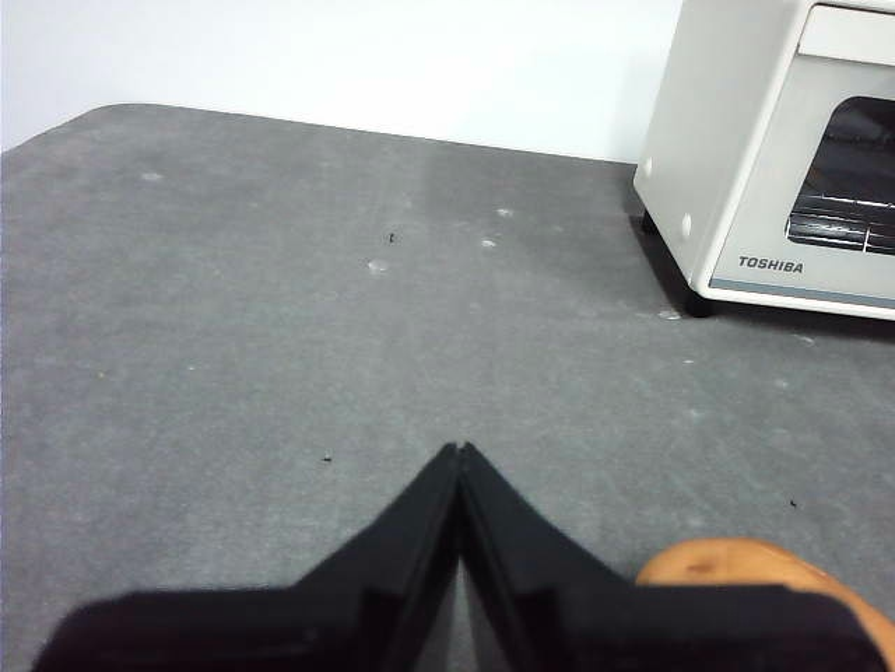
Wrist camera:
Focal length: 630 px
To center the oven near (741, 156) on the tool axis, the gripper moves 0.162 m to the right and 0.040 m up.
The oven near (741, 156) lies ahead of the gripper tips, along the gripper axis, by 0.276 m.
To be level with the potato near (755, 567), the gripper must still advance 0.059 m.
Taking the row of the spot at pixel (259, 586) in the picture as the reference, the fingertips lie above it.
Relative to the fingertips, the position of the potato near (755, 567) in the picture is lower.
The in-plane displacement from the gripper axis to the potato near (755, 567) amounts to 0.093 m to the right and 0.068 m down.
